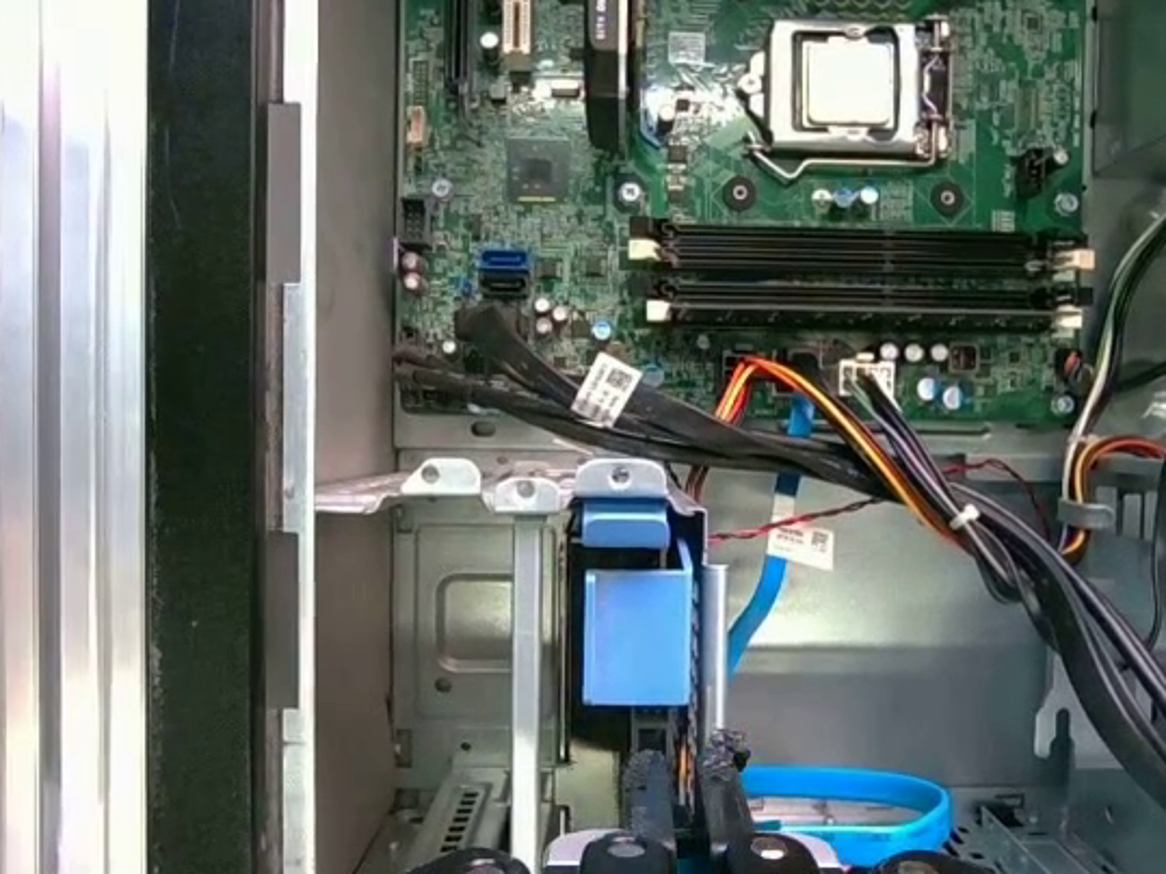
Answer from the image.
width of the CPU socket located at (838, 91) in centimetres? Somewhere near 4.8 cm.
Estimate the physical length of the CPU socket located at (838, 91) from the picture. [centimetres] I'd put the CPU socket located at (838, 91) at 7.3 cm.
